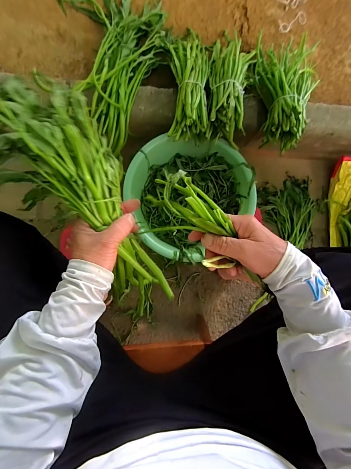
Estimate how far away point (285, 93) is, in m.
0.59
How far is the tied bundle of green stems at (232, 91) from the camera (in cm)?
61.8
